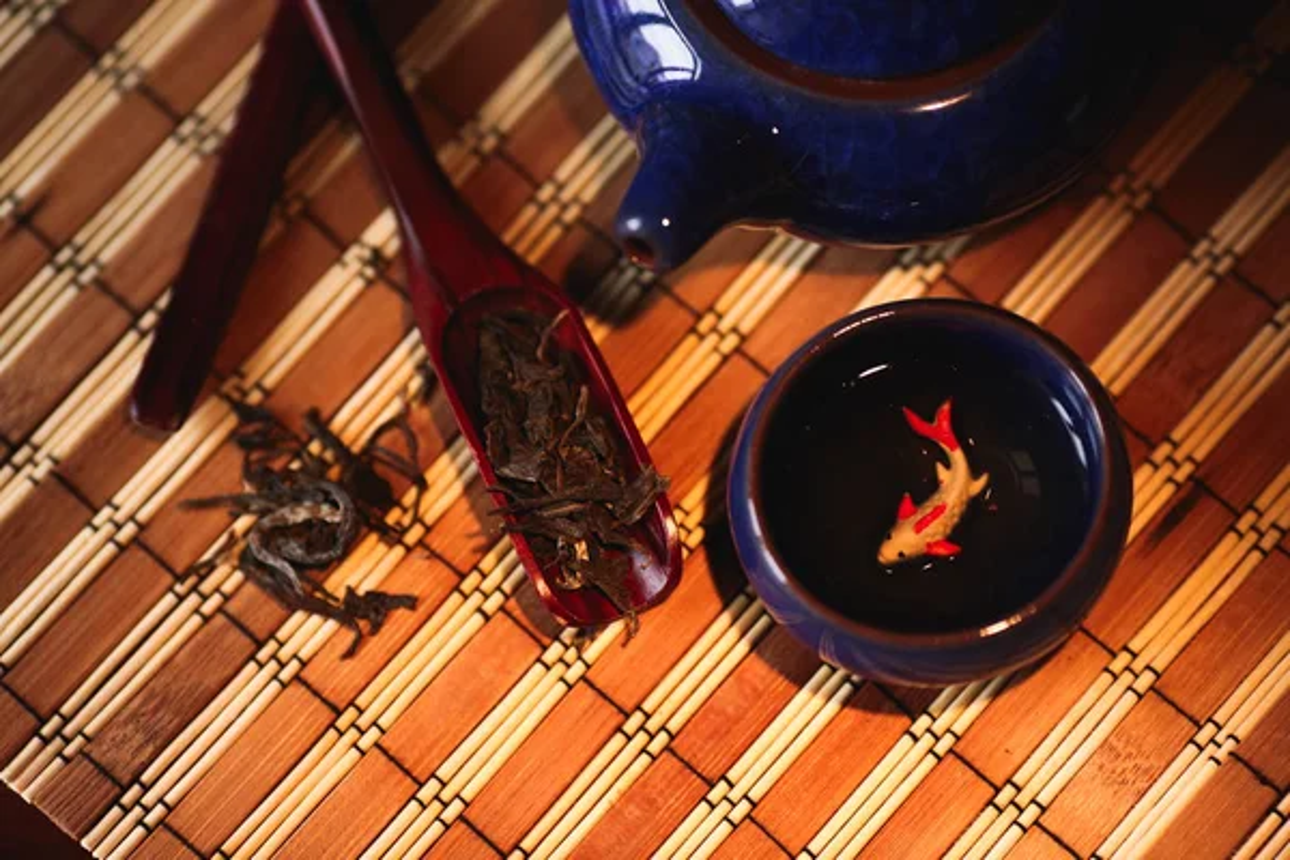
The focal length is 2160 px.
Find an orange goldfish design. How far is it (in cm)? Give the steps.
Location: (940, 504)
Opposite edges: (914, 557), (951, 400)
Size in the image = √((951 − 914)² + (557 − 400)²) = 161 px
Physical size ≈ 2.7 cm
Depth = focal length × physical size ÷ size in the image = 2160 × 2.7 ÷ 161 = 36.2 cm
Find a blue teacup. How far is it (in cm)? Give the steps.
Location: (914, 514)
Opposite edges: (734, 514), (1129, 471)
Size in the image = √((1129 − 734)² + (514 − 471)²) = 397 px
Physical size ≈ 6.6 cm
Depth = focal length × physical size ÷ size in the image = 2160 × 6.6 ÷ 397 = 35.9 cm
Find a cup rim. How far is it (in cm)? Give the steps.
Location: (938, 312)
Opposite edges: (744, 437), (1110, 480)
Size in the image = √((1110 − 744)² + (480 − 437)²) = 369 px
Physical size ≈ 5.9 cm
Depth = focal length × physical size ÷ size in the image = 2160 × 5.9 ÷ 369 = 34.5 cm
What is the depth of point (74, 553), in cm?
38.2
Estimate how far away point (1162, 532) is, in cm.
37.2
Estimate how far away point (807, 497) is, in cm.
36.2
